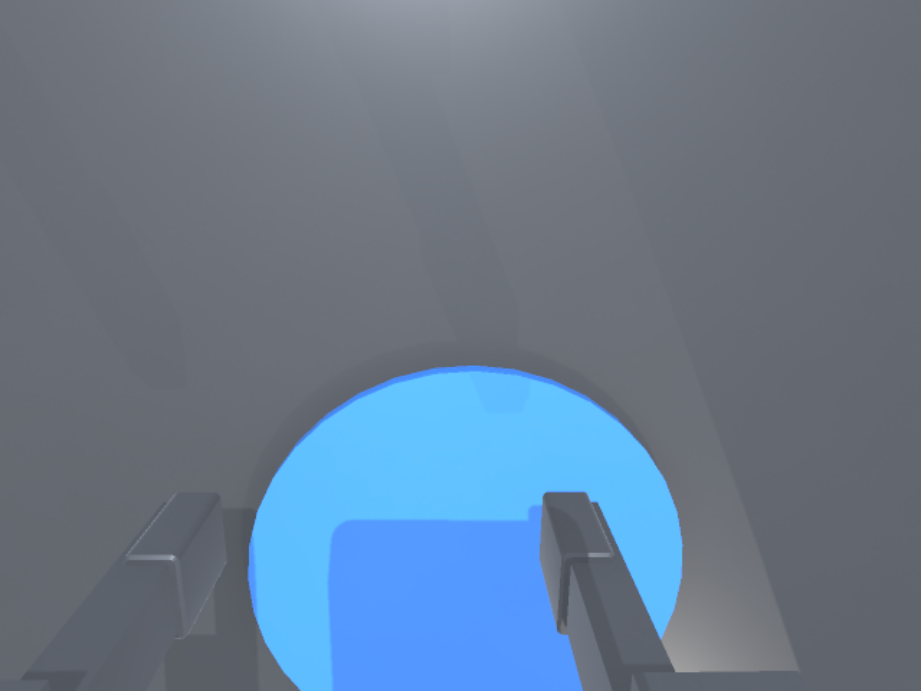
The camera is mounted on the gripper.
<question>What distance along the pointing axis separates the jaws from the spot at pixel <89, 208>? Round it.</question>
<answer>about 2 centimetres</answer>
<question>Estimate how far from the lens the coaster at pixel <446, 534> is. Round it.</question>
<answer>about 14 centimetres</answer>
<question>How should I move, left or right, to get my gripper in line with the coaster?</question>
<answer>right</answer>
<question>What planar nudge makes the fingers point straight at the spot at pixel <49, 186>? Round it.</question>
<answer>left: 6 centimetres and up: 6 centimetres</answer>
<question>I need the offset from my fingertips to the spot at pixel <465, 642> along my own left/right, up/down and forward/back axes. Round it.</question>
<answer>right: 2 centimetres, down: 4 centimetres and forward: 2 centimetres</answer>
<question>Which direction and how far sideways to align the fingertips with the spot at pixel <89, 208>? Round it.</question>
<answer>left: 6 centimetres</answer>
